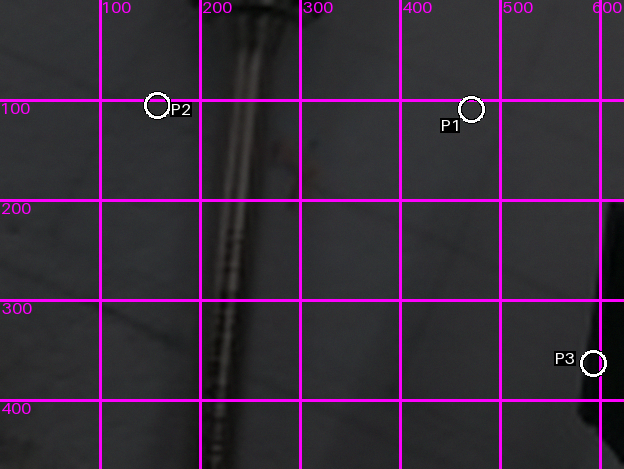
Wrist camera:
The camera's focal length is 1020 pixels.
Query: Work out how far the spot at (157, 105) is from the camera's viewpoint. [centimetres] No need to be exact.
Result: 13cm
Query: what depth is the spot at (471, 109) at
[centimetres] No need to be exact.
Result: 14cm
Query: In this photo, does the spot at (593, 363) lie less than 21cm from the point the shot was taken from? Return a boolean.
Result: true
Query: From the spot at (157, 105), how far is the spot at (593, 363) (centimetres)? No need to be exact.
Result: 6cm
